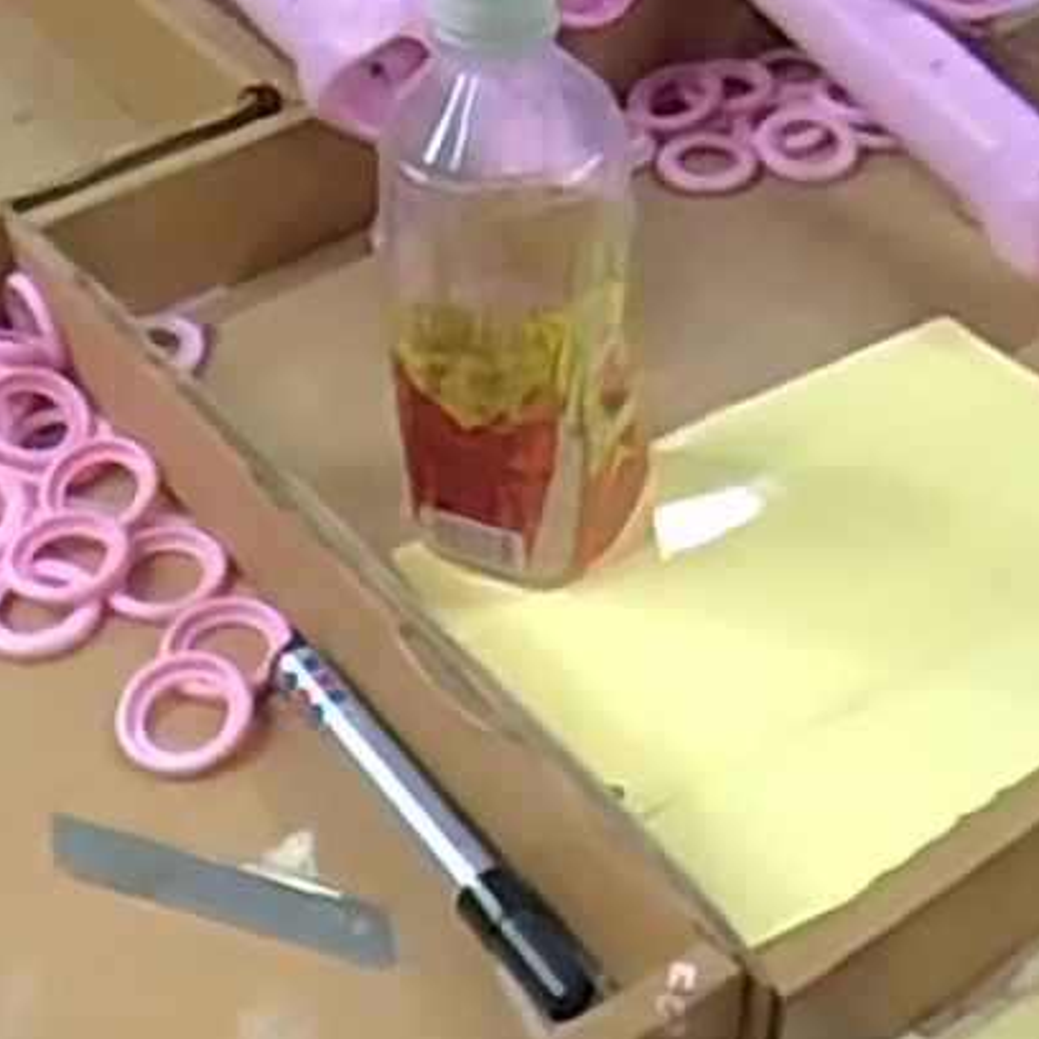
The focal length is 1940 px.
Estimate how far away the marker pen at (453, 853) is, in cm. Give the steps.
Opposite edges: (286, 644), (584, 1010)
True size across the view: about 12.1 cm
Size in the image = sqrt((584 - 286)^2 + (1010 - 644)^2) = 472 px
Depth = focal length * true size / size in the image = 1940 * 12.1 / 472 = 49.7 cm
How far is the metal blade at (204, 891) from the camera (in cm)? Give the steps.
Opposite edges: (50, 840), (395, 942)
True size across the view: about 9.3 cm
Size in the image = sqrt((395 - 50)^2 + (942 - 840)^2) = 360 px
Depth = focal length * true size / size in the image = 1940 * 9.3 / 360 = 50.1 cm
